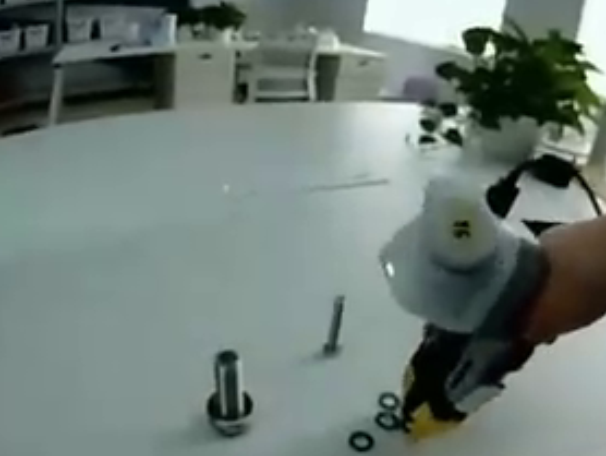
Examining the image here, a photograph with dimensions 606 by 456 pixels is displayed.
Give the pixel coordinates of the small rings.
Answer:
(386, 420)

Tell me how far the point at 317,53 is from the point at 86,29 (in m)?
3.520

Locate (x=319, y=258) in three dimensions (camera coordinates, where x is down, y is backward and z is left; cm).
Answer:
(3.7, -55.8, -2.0)

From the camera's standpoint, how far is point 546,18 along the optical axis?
2.500 m

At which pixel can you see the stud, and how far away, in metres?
(229, 391), 0.305 metres

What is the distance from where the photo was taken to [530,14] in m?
2.601

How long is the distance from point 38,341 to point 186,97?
3205mm

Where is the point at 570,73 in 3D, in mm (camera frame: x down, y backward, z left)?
(-398, -929, -620)

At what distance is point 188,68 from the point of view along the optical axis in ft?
10.631

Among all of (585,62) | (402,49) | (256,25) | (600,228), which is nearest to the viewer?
(600,228)

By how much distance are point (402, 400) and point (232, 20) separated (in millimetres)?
3781

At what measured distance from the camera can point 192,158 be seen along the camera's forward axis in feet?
2.779

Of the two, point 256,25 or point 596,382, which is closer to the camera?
point 596,382

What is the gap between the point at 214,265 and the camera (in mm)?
527

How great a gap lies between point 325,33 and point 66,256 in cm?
361.1

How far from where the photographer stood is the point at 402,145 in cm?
103.9

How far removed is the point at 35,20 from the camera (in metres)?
4.802

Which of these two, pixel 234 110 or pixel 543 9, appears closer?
pixel 234 110

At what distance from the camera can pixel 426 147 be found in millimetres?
1045
